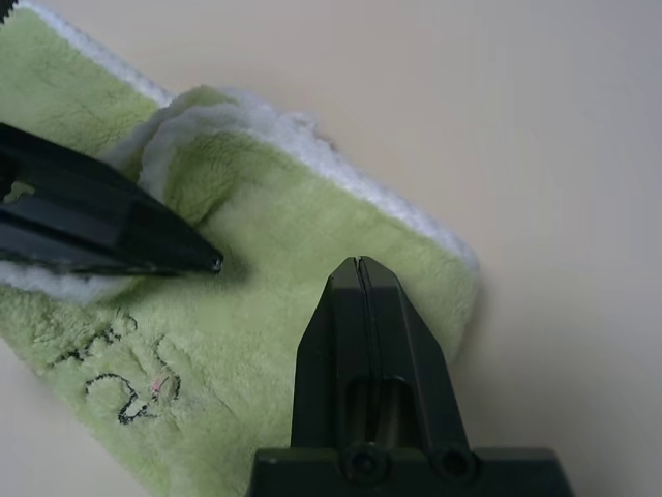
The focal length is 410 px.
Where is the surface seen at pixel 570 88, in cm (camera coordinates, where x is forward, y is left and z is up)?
(15.3, -9.3, 6.1)

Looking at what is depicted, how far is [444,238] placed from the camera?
0.444ft

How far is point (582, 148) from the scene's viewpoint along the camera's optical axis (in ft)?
0.48

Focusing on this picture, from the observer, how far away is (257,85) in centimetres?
17.4

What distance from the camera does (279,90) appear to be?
0.565 feet

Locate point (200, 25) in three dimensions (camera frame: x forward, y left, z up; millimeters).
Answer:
(187, 58, 103)

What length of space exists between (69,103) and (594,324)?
23.5cm

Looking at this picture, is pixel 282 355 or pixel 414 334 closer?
pixel 414 334

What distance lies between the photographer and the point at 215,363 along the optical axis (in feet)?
0.44

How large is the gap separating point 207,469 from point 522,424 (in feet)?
0.33

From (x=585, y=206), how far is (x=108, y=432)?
18.2 centimetres

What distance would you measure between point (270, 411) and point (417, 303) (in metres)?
0.06

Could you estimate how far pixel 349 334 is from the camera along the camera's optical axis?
9.3 centimetres

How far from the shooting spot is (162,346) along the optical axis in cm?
13.9

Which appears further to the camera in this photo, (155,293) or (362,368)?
(155,293)

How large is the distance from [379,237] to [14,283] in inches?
5.30

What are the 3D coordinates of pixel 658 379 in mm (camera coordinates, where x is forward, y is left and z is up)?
(126, -104, -41)

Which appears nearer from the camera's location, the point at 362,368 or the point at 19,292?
the point at 362,368

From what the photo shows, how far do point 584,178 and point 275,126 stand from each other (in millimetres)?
113

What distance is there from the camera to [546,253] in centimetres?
14.0

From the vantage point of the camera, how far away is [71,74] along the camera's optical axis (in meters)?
0.19
